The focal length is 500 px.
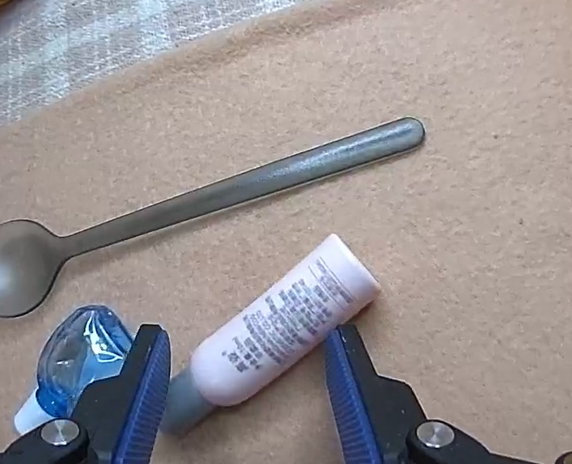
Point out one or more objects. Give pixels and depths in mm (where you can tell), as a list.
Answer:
- grey spoon [163,206]: 157 mm
- clear blue dispenser [82,360]
- pink tube [284,327]: 121 mm

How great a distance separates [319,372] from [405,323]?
27 millimetres

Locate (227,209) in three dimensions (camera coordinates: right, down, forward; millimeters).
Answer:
(-18, -7, 153)

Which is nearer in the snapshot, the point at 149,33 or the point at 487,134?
the point at 487,134

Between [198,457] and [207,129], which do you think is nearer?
[198,457]

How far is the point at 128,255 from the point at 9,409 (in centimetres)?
7.9

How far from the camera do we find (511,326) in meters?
0.126

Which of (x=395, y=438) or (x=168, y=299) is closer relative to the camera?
(x=395, y=438)

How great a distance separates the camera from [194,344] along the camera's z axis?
0.147m

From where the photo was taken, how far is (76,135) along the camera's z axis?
0.176m

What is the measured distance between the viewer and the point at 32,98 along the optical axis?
0.190 m

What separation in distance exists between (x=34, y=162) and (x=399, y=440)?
16.7cm

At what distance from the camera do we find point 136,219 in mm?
157

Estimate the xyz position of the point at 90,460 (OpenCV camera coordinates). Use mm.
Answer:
(-32, 39, 73)

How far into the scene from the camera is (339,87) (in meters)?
0.153

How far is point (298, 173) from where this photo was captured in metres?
0.148

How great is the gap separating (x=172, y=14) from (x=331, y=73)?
0.233ft

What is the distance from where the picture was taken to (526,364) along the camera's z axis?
0.123 metres
